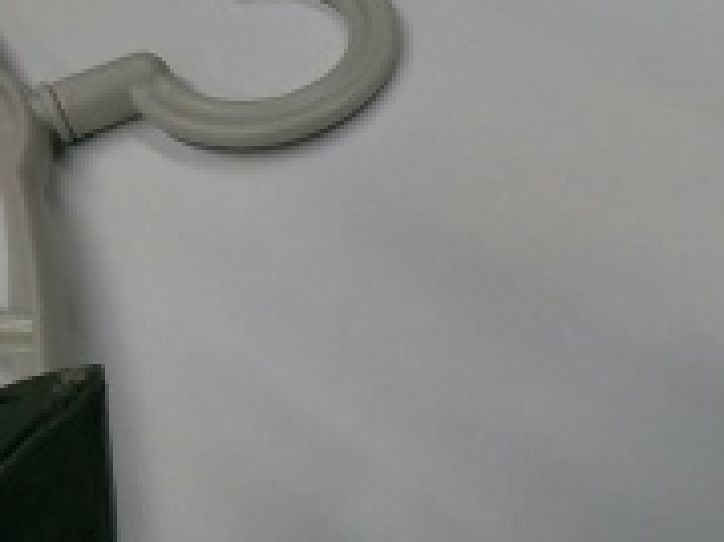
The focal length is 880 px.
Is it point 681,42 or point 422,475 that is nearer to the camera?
point 422,475

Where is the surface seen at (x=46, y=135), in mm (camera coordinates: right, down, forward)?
(-68, -29, 198)

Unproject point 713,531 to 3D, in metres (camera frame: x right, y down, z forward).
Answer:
(0.056, 0.042, 0.135)

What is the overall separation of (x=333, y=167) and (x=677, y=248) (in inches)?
2.86

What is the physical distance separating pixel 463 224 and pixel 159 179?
0.067 meters

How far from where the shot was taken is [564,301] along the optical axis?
0.536 feet

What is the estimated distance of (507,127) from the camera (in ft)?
0.625

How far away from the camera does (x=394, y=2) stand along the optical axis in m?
0.219

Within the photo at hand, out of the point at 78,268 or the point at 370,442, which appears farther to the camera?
the point at 78,268

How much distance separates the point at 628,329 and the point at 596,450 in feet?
0.082

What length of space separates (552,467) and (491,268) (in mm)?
42

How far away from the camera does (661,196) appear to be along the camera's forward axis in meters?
0.175

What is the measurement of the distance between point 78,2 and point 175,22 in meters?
0.029

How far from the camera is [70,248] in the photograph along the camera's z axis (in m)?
0.186

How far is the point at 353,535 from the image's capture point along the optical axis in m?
0.143

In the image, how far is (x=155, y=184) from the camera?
0.194m

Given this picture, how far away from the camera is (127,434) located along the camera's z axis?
16.0 cm

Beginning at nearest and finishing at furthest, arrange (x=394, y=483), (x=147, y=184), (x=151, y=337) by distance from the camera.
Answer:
(x=394, y=483) < (x=151, y=337) < (x=147, y=184)

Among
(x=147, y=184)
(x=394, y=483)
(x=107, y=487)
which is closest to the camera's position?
(x=107, y=487)

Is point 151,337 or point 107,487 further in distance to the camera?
point 151,337

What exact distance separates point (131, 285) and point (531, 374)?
0.081 metres

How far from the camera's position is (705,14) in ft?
0.666

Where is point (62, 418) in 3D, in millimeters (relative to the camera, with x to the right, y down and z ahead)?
(-27, 14, 82)
